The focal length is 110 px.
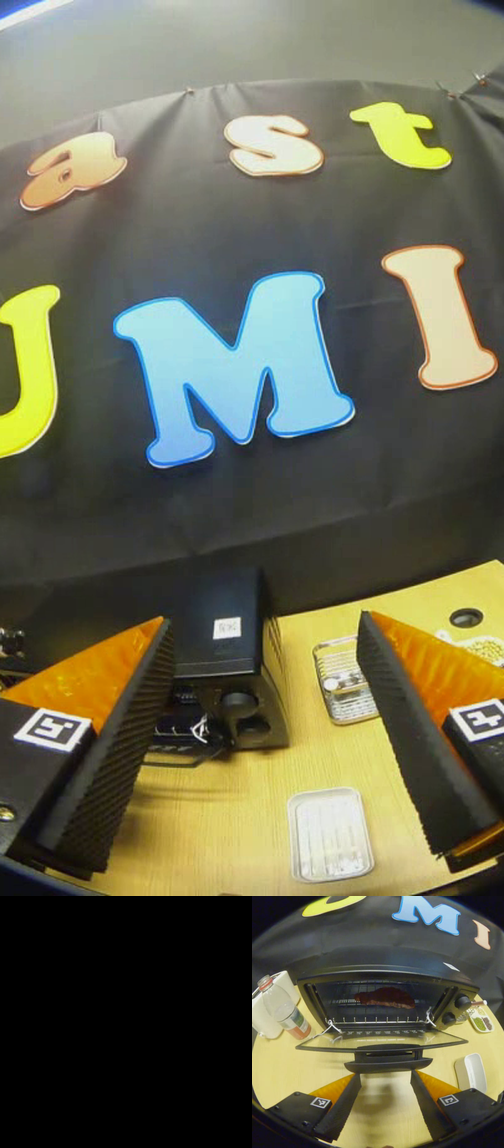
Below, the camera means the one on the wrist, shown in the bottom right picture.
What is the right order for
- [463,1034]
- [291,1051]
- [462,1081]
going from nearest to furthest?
[462,1081]
[291,1051]
[463,1034]

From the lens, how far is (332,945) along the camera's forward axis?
351 mm

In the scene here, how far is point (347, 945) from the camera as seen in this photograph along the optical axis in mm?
366

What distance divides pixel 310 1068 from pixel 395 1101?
204 millimetres

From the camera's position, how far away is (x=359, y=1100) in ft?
0.558

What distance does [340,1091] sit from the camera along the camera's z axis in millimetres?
85

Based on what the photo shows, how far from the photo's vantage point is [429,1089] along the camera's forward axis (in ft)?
0.265

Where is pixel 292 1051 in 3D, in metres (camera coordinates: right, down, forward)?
(-0.234, 0.088, 0.228)

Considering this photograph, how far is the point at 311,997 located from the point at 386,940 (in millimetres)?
443

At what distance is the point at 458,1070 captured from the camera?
0.651 feet

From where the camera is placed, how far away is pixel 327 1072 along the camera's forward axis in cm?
20.5

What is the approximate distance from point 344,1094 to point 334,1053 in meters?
0.168

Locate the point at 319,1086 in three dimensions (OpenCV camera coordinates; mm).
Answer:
(-132, 159, 181)

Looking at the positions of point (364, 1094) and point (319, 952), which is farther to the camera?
point (319, 952)

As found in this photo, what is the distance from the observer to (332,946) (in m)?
0.355

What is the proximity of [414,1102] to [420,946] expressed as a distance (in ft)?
2.146

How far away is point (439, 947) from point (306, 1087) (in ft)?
2.591

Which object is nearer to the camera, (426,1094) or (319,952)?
(426,1094)

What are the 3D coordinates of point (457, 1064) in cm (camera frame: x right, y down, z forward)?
(19.7, 12.0, 21.0)

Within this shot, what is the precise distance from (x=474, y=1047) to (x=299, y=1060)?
0.505 metres

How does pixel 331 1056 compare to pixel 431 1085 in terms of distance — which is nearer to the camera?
pixel 431 1085

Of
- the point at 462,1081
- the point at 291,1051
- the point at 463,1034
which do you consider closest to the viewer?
the point at 462,1081

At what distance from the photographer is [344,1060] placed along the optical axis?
226 millimetres
